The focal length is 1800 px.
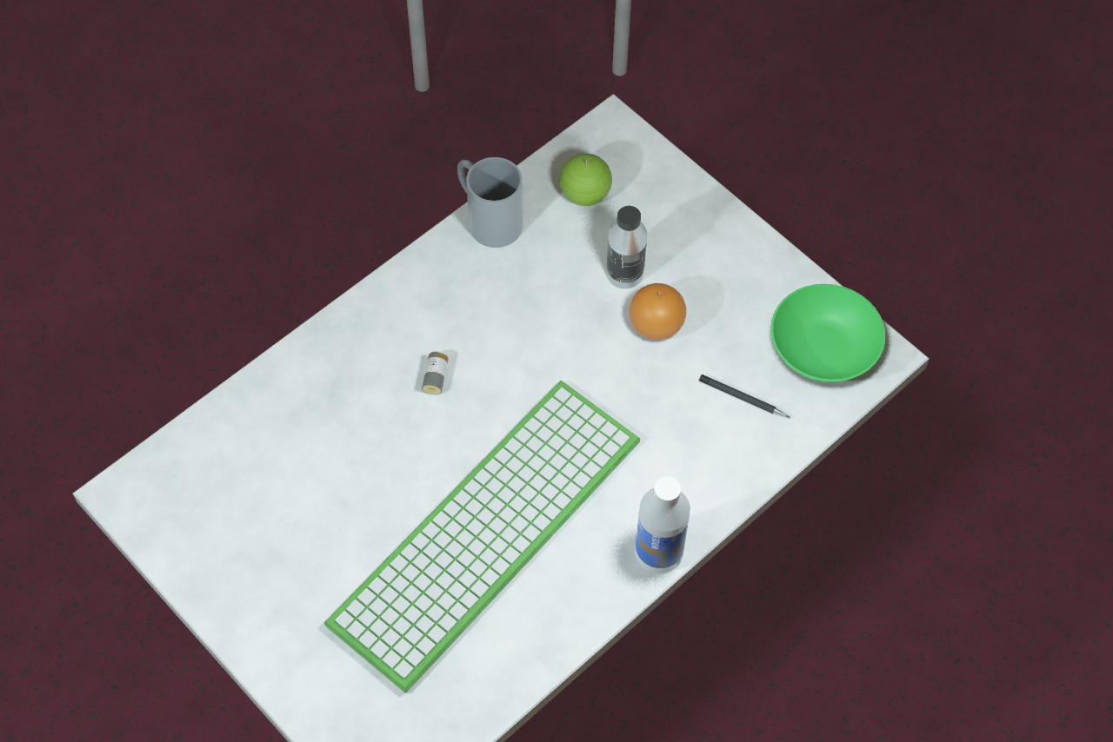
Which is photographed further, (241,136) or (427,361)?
(241,136)

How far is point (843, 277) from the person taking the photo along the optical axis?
3228mm

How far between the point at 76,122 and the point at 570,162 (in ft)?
4.469

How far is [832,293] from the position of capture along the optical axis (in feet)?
7.673

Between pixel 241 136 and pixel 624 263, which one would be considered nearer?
pixel 624 263

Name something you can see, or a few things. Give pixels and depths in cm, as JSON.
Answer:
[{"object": "mug", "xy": [493, 200], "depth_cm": 243.3}, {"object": "bottle", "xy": [662, 526], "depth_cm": 206.7}]

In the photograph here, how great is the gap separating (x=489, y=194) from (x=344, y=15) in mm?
1243

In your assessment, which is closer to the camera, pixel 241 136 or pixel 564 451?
pixel 564 451

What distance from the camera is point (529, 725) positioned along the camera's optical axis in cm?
280.7

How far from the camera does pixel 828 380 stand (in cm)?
226.2

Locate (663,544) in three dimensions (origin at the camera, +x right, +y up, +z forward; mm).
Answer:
(125, -202, 2101)

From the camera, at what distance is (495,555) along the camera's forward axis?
7.104 feet

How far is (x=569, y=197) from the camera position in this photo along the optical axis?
2416mm

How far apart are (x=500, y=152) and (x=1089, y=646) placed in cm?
136.9

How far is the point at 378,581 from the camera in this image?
214.7 cm

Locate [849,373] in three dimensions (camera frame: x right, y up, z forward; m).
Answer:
(0.373, -0.003, 2.298)

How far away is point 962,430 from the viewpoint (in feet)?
10.083

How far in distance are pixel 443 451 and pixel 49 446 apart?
1.068 metres
